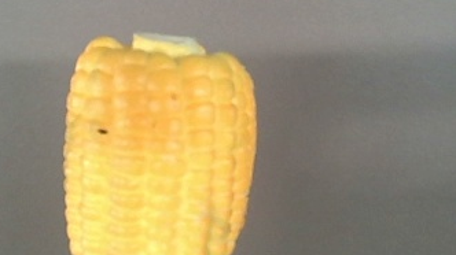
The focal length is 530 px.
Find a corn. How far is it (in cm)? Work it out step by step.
Location: (158, 152)
Edges: (67, 226), (241, 226)
Size in the image = 241 − 67 = 174 px
True size ≈ 4.3 cm
Distance = focal length × true size ÷ size in the image = 530 × 4.3 ÷ 174 = 13.1 cm
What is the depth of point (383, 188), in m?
0.257
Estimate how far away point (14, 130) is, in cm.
25.4
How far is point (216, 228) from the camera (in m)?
0.129
